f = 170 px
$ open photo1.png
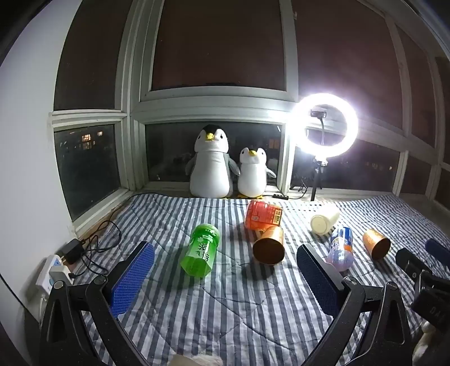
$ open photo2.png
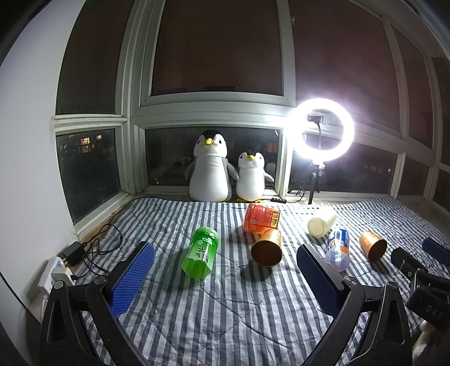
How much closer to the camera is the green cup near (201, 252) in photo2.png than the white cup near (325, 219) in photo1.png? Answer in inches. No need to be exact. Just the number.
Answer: 4
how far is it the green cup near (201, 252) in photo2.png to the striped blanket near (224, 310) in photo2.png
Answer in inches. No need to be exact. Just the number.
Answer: 5
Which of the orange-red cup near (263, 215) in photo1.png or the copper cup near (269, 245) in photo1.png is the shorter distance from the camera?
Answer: copper cup
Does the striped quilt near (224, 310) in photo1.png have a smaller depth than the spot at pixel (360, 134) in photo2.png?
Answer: Yep.
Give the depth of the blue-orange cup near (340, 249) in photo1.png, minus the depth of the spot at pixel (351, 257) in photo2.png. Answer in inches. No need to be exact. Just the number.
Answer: -2
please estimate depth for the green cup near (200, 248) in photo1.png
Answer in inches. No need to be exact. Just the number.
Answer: 14
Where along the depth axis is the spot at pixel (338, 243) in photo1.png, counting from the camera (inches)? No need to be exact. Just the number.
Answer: 14
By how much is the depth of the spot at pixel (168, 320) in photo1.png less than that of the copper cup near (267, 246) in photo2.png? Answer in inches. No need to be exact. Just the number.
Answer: 7
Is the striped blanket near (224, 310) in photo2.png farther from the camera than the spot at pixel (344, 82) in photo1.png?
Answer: Nope.
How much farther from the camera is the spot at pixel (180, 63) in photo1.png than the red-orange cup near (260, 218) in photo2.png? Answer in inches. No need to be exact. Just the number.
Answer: 6
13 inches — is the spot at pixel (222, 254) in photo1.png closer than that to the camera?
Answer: Nope.
